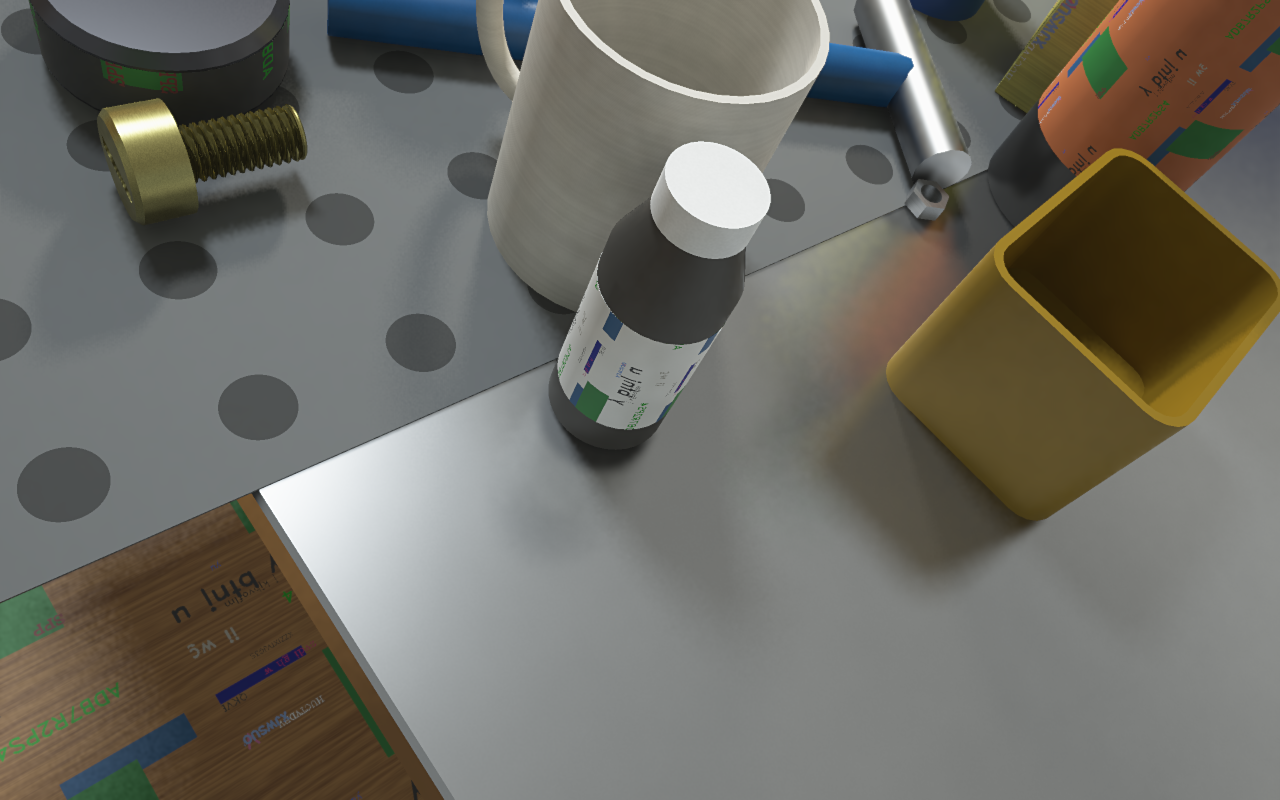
Operator: In this picture, how far from the camera is the bottle at (658, 297)?
Robot: 11 in
Operator: Camera-to-nut at (926, 199) range?
Robot: 19 in
Operator: What's the camera depth reading for the bolt at (178, 158)?
Robot: 13 in
Operator: the depth at the bin at (1119, 302)?
Robot: 17 in
